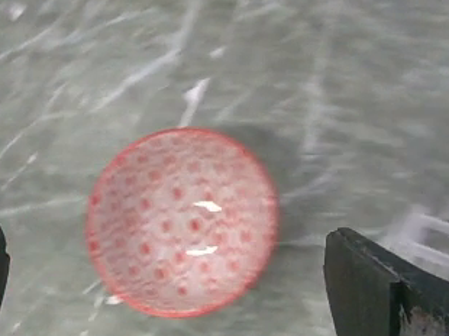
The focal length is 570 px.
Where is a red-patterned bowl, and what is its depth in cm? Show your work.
Location: (183, 207)
Edge pixels: (87, 222), (277, 222)
Apparent size = 277 - 87 = 190 px
True size ~ 11.9 cm
Distance from the camera = focal length * true size / apparent size = 570 * 11.9 / 190 = 35.7 cm
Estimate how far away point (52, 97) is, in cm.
45.5
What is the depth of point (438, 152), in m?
0.387
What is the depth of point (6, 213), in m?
0.434
